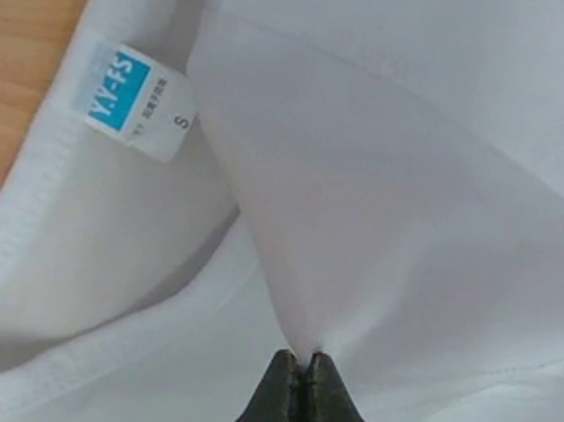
Question: In the picture, would the blue size label be moved right or left to get to the shirt near (492, 148)?
Answer: right

Question: In the robot's view, is the blue size label wider than 1.8cm? Return a boolean.
Answer: true

